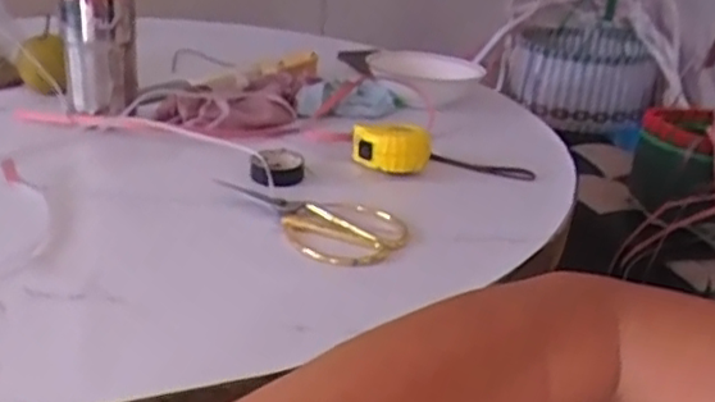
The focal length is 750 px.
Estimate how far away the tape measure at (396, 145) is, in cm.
73.2
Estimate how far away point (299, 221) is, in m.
0.624
